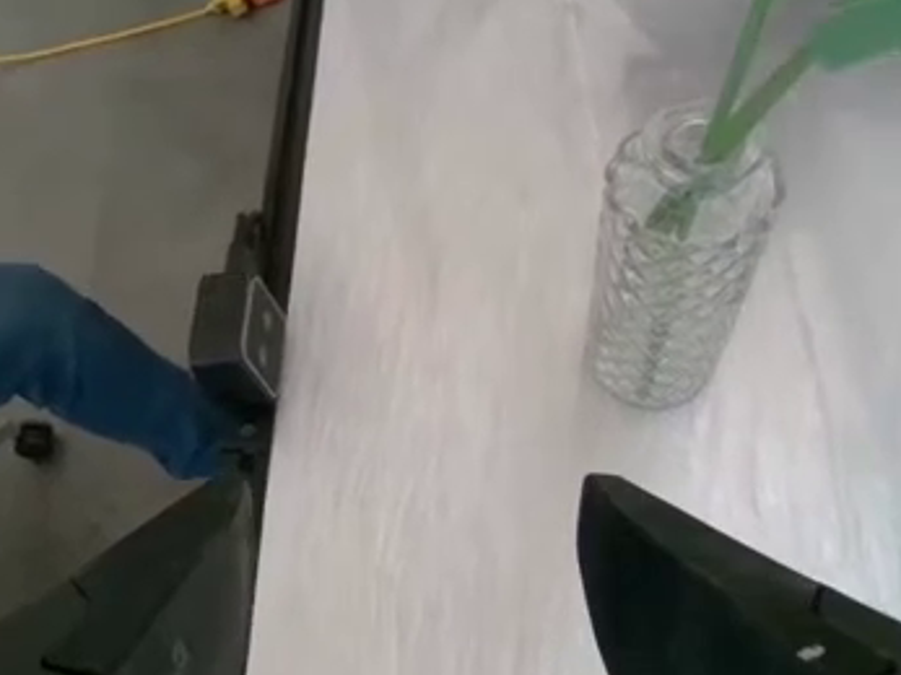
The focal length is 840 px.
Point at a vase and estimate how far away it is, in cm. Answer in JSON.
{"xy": [689, 208], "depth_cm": 26.4}
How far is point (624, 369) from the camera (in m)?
0.339
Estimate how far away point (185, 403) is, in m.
1.093
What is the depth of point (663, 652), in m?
0.083
